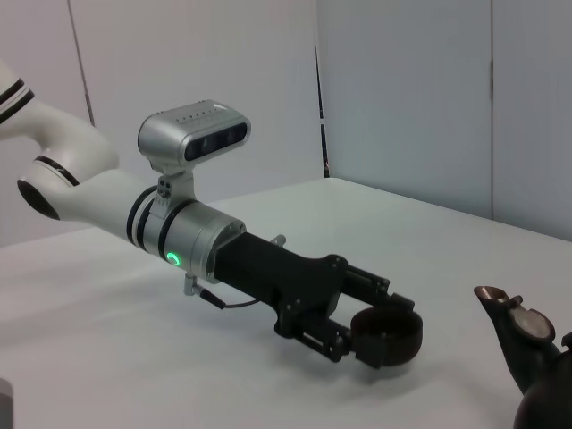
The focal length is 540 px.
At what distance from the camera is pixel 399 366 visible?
413 millimetres

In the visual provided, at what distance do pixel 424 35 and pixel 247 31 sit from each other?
1.005 ft

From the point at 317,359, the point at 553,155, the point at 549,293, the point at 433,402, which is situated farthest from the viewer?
the point at 553,155

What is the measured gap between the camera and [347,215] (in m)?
0.798

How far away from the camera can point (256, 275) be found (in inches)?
15.66

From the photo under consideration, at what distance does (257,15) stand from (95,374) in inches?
26.17

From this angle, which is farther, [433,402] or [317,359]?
[317,359]

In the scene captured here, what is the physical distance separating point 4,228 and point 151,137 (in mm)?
530

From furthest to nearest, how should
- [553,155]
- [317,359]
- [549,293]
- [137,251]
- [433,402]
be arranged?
[137,251]
[553,155]
[549,293]
[317,359]
[433,402]

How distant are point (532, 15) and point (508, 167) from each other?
7.11 inches

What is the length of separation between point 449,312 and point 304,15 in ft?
2.110

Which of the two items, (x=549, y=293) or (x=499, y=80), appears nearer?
(x=549, y=293)

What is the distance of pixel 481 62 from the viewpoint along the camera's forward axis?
679 mm

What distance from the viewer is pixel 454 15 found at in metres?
0.695

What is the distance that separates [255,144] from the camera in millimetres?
963

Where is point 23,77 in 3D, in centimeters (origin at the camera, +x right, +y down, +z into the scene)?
(-37.6, -19.4, 76.7)

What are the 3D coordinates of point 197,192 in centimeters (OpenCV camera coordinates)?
(-16.3, -4.0, 93.4)

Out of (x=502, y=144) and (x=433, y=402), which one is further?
(x=502, y=144)

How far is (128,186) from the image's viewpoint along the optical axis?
1.471ft

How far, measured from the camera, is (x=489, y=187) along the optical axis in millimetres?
719

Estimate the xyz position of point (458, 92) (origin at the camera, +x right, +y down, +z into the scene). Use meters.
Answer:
(0.221, -0.164, 0.724)

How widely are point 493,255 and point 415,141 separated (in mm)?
269

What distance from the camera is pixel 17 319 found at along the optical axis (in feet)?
1.824
